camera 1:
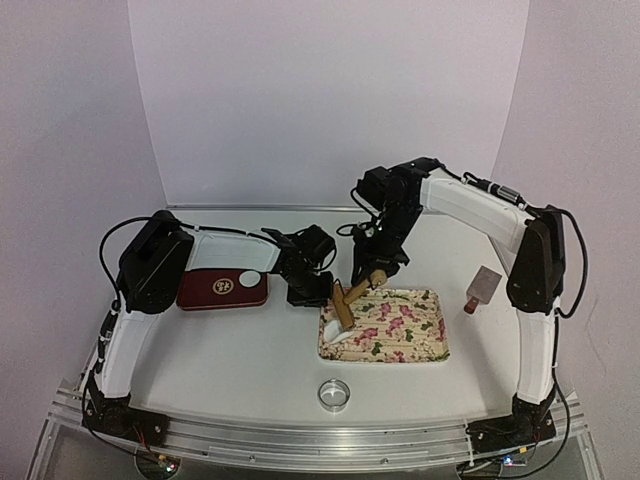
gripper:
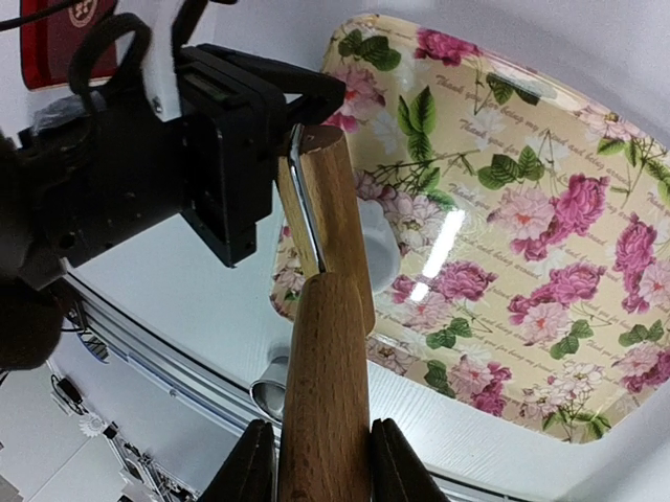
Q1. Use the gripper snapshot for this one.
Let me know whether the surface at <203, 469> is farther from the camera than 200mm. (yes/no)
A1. Yes

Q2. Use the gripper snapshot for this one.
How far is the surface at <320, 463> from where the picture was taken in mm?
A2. 73mm

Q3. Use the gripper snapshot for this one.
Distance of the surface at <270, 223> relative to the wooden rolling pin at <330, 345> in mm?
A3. 164mm

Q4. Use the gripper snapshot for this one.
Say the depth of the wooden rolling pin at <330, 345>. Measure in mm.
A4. 103mm

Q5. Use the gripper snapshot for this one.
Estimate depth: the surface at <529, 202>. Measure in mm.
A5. 178mm

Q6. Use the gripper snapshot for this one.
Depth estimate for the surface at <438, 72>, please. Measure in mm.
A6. 167mm

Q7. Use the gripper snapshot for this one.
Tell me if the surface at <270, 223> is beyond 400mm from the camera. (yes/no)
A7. No

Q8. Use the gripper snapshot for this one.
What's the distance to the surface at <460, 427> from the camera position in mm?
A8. 277mm

